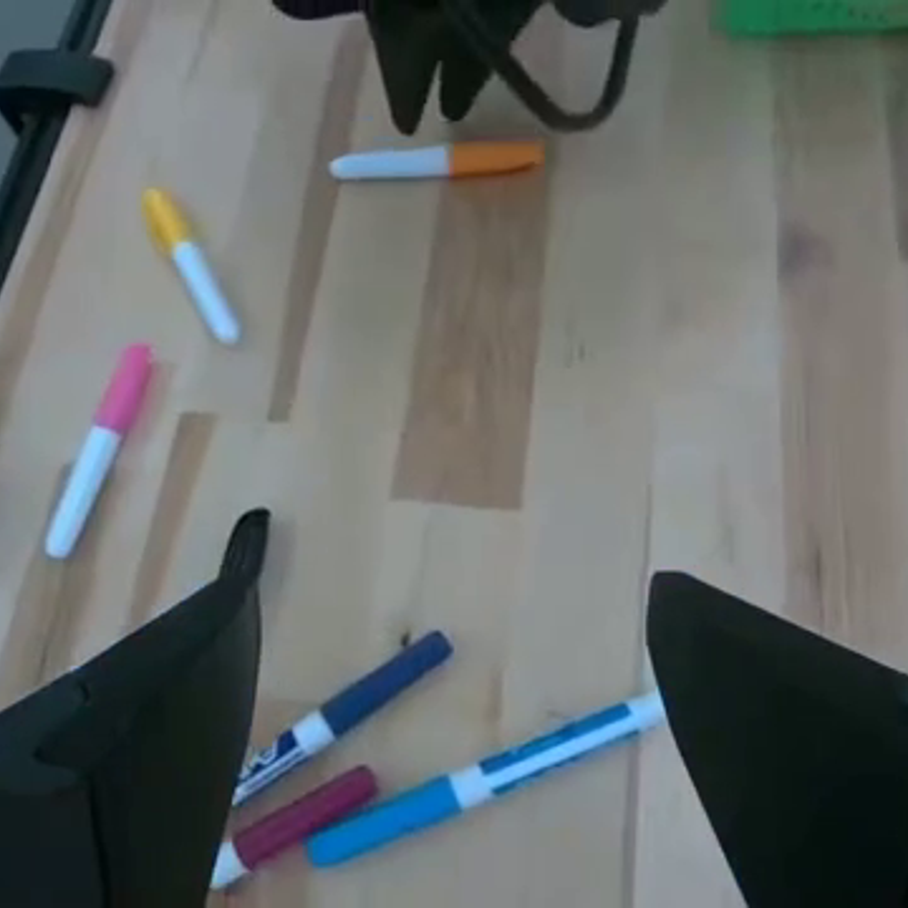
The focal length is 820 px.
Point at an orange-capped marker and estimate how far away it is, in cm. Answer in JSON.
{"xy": [465, 160], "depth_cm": 33.9}
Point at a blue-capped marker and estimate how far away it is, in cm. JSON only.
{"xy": [359, 702], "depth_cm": 25.8}
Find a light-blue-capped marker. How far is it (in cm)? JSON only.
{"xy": [455, 793], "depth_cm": 24.3}
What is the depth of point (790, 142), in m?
0.33
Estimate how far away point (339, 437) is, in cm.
30.5
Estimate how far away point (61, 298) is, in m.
0.35
